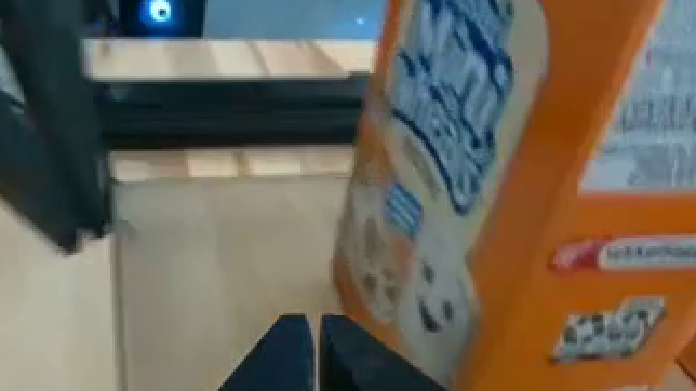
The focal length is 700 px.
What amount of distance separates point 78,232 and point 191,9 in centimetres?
187.6

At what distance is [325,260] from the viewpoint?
0.203m

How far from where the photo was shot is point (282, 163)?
511 mm

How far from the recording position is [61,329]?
0.350 metres

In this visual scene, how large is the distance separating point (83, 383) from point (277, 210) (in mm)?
173

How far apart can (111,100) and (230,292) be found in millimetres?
370

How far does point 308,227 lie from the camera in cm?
21.4

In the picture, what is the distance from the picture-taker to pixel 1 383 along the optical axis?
0.315 meters

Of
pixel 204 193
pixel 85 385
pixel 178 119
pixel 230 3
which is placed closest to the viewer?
pixel 204 193

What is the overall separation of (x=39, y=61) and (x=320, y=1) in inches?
121.95

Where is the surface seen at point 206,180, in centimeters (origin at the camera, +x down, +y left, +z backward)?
(-0.5, 4.6, -22.6)

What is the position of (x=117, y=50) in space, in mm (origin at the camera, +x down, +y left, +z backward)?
(-130, 208, -620)

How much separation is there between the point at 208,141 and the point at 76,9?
0.377 meters

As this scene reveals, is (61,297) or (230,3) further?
(230,3)

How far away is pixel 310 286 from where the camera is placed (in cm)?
19.4

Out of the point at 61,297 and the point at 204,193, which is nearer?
the point at 204,193

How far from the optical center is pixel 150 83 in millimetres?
542

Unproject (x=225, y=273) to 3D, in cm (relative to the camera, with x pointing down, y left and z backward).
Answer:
(2.2, 3.4, -19.2)

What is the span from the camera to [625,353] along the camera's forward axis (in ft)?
0.420

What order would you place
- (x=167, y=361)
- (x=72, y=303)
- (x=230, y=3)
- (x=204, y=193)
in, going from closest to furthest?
(x=167, y=361) → (x=204, y=193) → (x=72, y=303) → (x=230, y=3)

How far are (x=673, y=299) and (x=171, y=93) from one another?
467 mm

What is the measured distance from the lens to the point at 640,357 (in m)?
0.131

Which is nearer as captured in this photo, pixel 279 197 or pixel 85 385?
pixel 279 197
